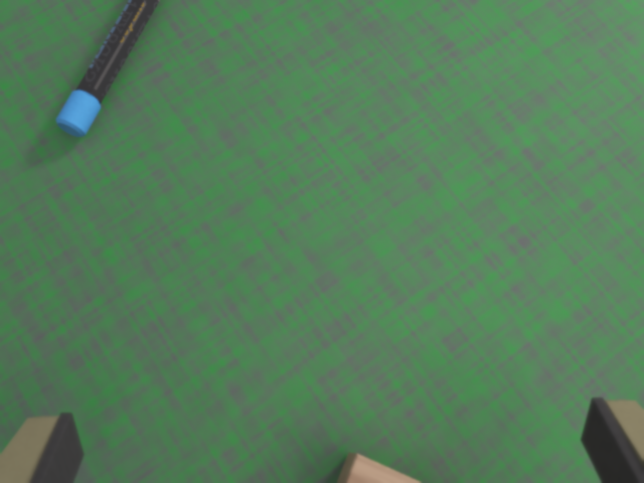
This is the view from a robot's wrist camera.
- point (516,56) distance from lens: 220mm.
- point (325,21) distance from lens: 224mm.
- point (480,335) observed depth: 190mm.
